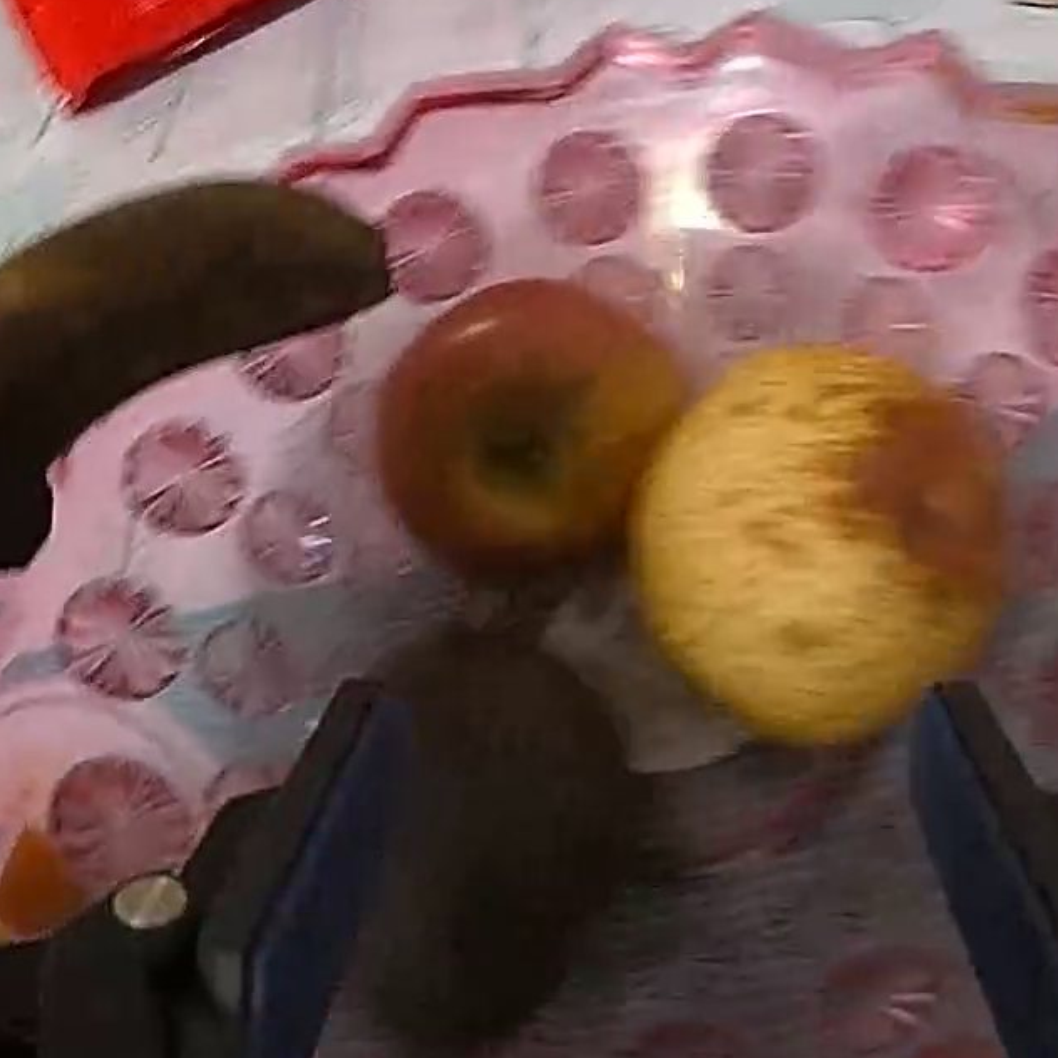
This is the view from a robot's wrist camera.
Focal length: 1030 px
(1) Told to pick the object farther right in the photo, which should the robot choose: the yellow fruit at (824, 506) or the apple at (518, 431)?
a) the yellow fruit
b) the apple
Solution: a
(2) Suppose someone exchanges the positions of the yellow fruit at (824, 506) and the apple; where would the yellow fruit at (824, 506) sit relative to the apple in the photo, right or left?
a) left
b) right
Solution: a
